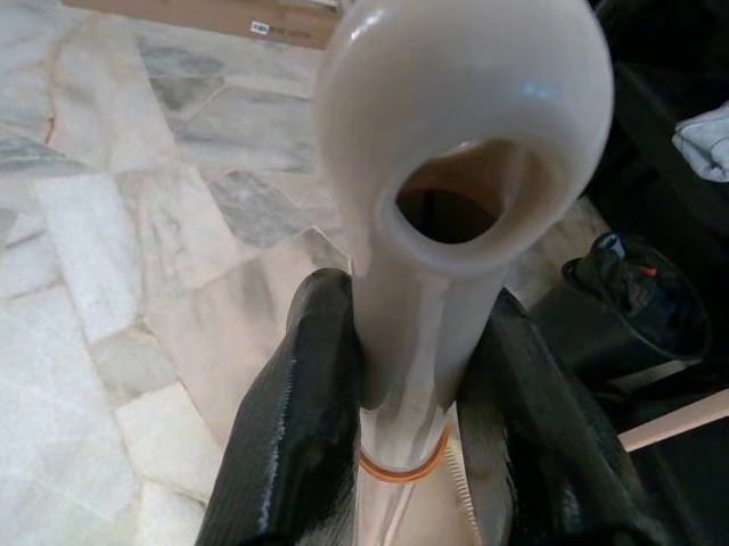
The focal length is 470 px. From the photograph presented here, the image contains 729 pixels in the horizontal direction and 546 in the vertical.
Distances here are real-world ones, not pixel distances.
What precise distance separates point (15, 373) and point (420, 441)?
81.5 centimetres

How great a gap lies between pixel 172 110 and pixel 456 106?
1.173 meters

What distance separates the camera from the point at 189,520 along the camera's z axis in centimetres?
66.4

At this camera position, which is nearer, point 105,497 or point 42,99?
point 105,497

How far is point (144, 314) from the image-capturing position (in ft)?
2.638

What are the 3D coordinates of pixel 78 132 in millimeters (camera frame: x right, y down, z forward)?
(-603, -289, 945)

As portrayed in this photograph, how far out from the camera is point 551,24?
0.200 ft

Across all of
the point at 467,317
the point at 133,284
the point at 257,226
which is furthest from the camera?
the point at 257,226

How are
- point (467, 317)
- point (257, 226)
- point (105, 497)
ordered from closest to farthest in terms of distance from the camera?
point (467, 317) < point (105, 497) < point (257, 226)

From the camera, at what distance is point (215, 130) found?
3.577 feet

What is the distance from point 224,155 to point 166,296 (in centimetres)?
38.6

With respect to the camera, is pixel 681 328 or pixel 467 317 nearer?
pixel 467 317

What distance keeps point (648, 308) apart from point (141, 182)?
3.463ft

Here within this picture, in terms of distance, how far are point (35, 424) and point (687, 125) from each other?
1.257m

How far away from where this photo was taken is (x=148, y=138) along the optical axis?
1.004m

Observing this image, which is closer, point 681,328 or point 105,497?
point 105,497

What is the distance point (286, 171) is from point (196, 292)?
0.394 metres

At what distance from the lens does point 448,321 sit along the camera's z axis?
0.066 m

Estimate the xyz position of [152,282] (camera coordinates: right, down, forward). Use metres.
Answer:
(-0.399, 0.018, 0.838)

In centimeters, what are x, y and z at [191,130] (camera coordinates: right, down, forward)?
(-41.5, -33.0, 106.4)

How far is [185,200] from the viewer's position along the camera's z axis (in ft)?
3.130

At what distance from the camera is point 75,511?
0.625 metres

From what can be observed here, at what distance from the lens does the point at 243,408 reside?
0.214ft
